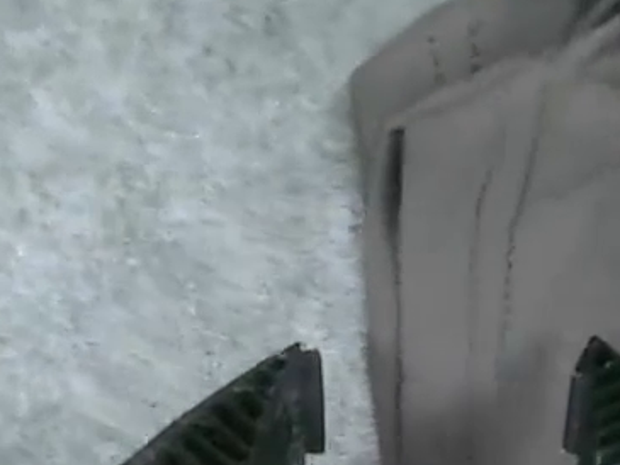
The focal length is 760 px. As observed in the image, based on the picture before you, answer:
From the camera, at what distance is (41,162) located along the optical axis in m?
0.135

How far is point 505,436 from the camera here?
135 millimetres

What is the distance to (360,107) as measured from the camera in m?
0.122

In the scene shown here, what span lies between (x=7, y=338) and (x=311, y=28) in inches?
3.28

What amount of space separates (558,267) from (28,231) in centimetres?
9.2

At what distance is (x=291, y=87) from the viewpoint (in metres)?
0.123

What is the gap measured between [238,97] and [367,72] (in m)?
0.021

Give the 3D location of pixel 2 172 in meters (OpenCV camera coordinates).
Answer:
(-0.052, -0.010, 0.136)

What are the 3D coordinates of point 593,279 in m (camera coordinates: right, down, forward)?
(0.047, 0.008, 0.123)

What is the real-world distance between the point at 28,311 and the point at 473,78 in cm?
9.1

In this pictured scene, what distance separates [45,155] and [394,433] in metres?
0.079

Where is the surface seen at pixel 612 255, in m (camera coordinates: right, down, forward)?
(0.050, 0.004, 0.122)

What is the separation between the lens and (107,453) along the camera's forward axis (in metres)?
0.158

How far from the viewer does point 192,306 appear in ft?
0.463

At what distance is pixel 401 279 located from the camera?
0.129 m

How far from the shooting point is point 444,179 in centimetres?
12.0

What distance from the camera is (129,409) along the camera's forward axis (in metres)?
0.153

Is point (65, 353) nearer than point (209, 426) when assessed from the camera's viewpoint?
No
